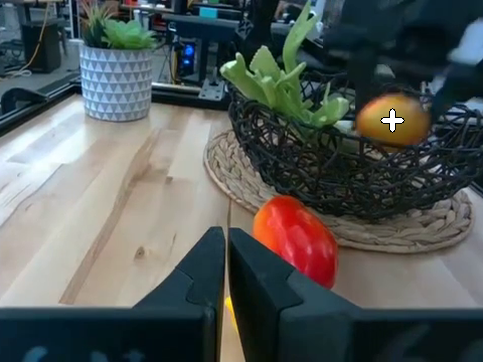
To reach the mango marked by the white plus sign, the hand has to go right.
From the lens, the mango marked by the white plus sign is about 310 mm away.
